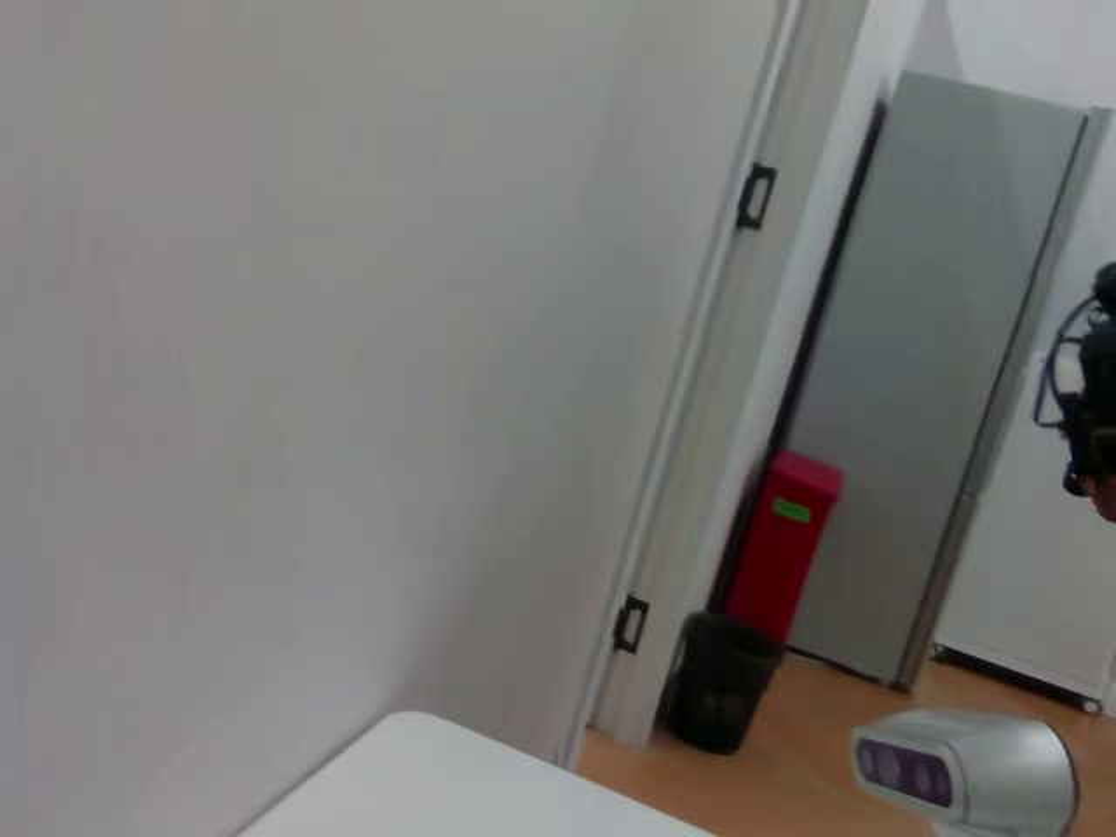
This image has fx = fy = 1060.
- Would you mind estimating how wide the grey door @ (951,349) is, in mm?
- It's about 495 millimeters across.
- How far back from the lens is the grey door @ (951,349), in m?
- Somewhere near 2.94 meters.
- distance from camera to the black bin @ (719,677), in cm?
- 249 centimeters.
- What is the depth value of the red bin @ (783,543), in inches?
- 112 inches from the camera.
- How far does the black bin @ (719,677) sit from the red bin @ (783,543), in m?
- ~0.50 meters
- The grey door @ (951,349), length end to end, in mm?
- close to 1624 millimeters
